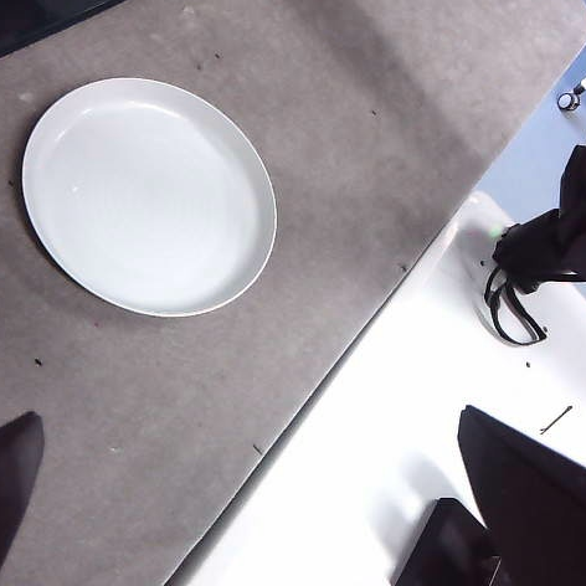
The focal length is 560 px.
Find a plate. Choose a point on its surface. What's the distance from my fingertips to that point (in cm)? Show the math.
Where the fingertips would meet: pixel (257, 424), depth ≈ 12.3 cm
Plate: pixel (148, 191), depth ≈ 42.0 cm
Forward = object depth - fingertip depth = 42.0 - 12.3 = 29.7 cm
Right of the fingertips ≈ -7.9 cm
Down from the fingertips ≈ -10.2 cm
Straight-line distance = sqrt(forward^2 + right^2 + down^2) = sqrt(29.7^2 + (-7.9)^2 + (-10.2)^2) = 32.4 cm
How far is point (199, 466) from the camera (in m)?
0.380
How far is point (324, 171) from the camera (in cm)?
50.8
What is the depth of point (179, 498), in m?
0.368
